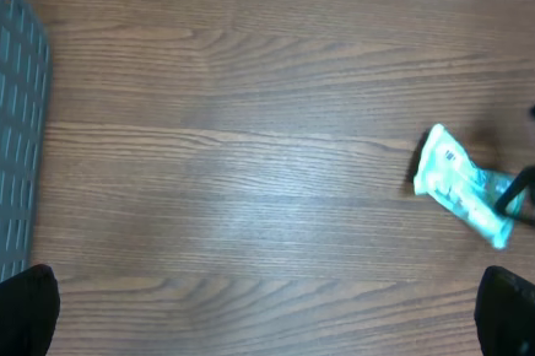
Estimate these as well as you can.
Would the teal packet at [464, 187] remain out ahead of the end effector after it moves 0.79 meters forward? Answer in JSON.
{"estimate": false}

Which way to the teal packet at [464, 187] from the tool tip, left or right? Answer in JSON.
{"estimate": "right"}

